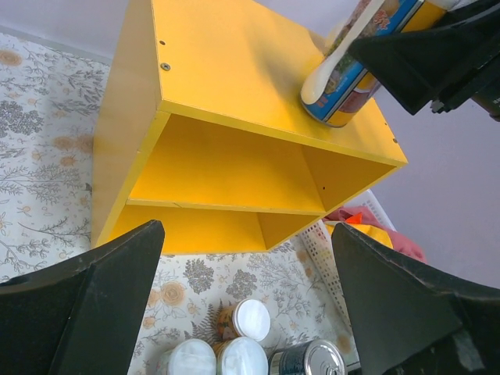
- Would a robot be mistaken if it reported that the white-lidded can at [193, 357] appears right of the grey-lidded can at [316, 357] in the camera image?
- Yes.
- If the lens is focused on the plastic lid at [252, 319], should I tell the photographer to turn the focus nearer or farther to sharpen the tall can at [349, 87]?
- Nearer.
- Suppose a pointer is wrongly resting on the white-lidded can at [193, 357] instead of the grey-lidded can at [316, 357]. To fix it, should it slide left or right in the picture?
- Right.
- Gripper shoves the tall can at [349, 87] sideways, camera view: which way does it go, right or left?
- Right.
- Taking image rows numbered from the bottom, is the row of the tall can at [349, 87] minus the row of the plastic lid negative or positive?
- Positive.
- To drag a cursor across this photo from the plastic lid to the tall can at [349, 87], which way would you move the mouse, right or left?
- Right.
